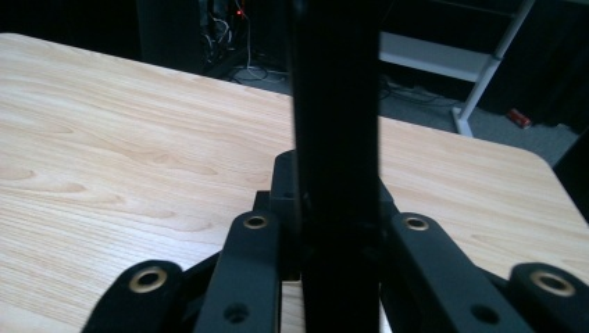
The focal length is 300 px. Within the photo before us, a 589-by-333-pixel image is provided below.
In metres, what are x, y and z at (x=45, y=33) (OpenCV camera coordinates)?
(-0.882, -0.470, 1.063)

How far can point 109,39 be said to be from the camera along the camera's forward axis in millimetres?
1212

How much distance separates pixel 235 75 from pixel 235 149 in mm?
1591

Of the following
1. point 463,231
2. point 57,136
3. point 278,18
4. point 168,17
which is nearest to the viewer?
point 463,231

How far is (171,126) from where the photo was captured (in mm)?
335

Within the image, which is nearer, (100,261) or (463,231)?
(100,261)

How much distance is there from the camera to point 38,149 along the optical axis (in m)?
0.286

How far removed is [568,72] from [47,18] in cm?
230.8

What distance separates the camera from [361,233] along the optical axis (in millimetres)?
64

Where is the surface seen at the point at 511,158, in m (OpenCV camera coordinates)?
(0.266, -0.009, 0.365)

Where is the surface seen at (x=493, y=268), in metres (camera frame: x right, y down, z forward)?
(0.162, 0.083, 0.243)

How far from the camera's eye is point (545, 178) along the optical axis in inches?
13.48

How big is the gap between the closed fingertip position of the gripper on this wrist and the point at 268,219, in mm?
38

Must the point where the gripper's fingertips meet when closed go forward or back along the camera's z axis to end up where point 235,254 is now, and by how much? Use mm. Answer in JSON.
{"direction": "back", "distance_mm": 48}

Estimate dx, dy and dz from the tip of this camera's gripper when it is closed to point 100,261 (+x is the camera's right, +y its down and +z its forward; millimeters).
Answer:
(-144, 60, 98)

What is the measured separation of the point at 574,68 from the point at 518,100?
260mm

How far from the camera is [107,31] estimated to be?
1.195 m

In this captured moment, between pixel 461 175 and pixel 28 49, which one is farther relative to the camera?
pixel 28 49

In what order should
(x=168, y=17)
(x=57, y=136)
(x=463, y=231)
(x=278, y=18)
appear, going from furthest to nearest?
1. (x=278, y=18)
2. (x=168, y=17)
3. (x=57, y=136)
4. (x=463, y=231)

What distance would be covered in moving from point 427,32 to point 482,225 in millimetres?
1570

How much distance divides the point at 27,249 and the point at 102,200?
0.056m

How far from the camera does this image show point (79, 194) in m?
0.251

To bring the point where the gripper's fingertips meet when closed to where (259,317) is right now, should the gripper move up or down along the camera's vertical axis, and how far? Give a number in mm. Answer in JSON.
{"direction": "down", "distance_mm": 18}

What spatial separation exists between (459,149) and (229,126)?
0.910ft

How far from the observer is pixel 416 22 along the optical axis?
5.069 ft

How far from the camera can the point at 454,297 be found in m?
0.051

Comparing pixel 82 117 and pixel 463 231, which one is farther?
pixel 82 117
